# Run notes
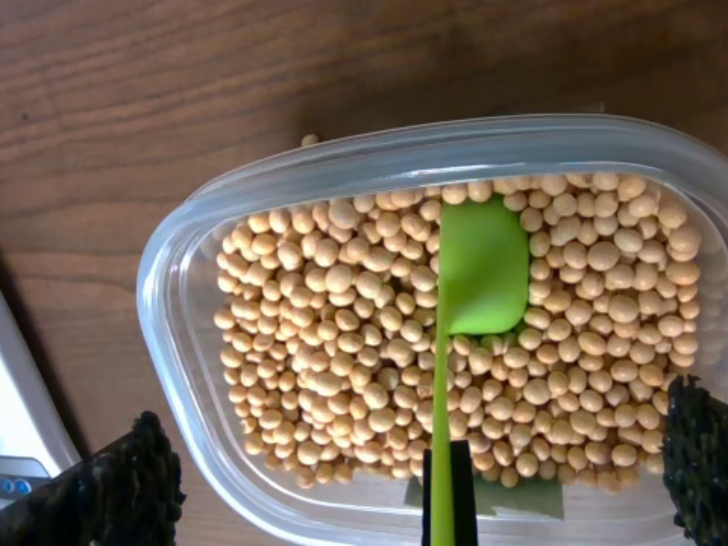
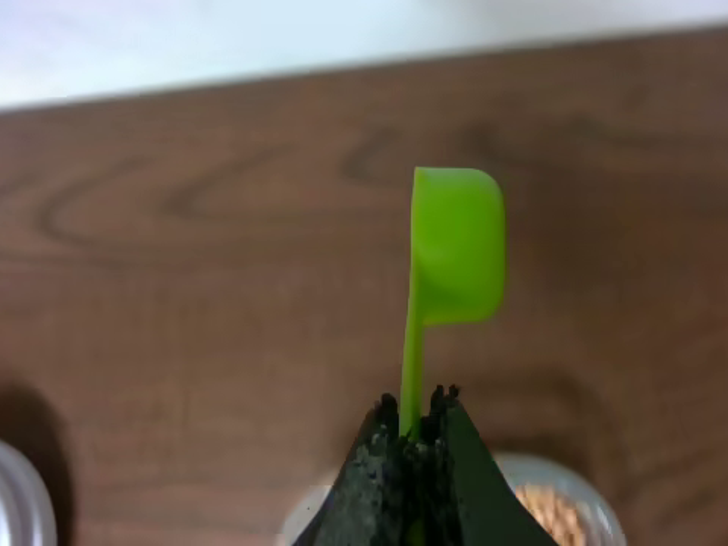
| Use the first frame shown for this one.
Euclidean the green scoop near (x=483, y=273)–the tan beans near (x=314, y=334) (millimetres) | 53 |
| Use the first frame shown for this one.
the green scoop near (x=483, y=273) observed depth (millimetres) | 129 |
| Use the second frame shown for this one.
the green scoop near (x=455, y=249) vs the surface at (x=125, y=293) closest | green scoop near (x=455, y=249) |
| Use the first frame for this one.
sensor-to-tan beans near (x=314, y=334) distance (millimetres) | 149 |
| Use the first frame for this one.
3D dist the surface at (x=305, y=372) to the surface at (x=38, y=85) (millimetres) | 175 |
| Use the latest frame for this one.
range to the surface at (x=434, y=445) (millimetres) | 81 |
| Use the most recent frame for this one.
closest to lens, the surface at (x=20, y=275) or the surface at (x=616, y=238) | surface at (x=616, y=238) |
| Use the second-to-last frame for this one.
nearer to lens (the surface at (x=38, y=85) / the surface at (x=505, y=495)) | surface at (x=505, y=495) |
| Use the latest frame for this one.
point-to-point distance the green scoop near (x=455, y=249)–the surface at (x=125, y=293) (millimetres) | 317 |
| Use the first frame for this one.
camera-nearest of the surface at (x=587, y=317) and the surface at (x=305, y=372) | surface at (x=587, y=317) |
